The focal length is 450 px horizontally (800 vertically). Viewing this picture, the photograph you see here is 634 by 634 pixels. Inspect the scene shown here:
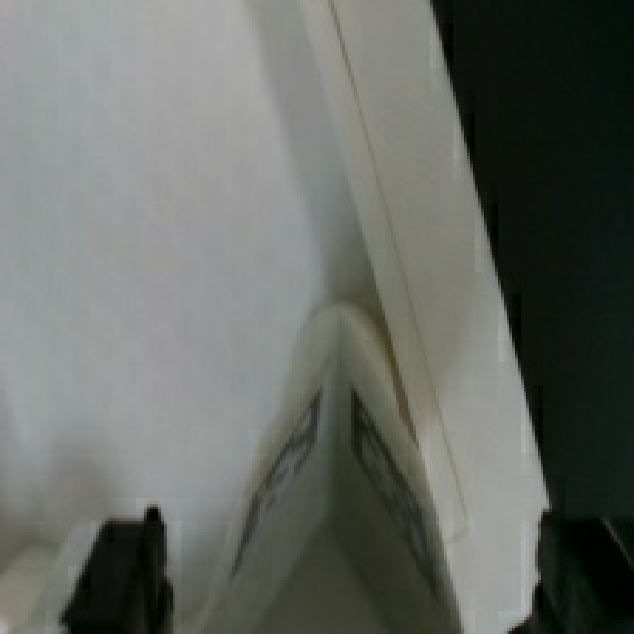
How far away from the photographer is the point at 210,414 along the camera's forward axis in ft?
0.48

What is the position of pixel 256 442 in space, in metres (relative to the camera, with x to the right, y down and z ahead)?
(-0.022, 0.024, 0.148)

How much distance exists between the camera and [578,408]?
141 millimetres

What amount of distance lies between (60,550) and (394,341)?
0.12 m

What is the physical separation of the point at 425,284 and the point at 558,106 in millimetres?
55

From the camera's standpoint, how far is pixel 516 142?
133 millimetres

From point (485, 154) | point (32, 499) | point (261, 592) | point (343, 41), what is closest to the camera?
point (261, 592)

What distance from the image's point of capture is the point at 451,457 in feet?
0.39

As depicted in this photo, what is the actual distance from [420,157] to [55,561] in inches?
5.58

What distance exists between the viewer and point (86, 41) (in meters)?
0.14

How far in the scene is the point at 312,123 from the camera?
0.14 metres

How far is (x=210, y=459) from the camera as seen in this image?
150mm

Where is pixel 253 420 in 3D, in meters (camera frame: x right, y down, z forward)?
(-0.022, 0.020, 0.147)

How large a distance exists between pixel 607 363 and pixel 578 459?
1.9cm

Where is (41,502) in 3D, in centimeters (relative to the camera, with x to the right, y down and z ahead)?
(-9.7, 3.7, 15.5)

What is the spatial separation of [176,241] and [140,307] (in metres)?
0.02

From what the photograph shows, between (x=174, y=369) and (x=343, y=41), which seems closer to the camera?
(x=343, y=41)

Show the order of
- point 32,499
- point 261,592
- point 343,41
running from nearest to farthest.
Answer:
point 261,592, point 343,41, point 32,499

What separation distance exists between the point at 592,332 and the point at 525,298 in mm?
22

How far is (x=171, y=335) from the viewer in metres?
0.14

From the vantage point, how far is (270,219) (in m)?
0.14

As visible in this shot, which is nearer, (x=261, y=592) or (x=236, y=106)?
(x=261, y=592)
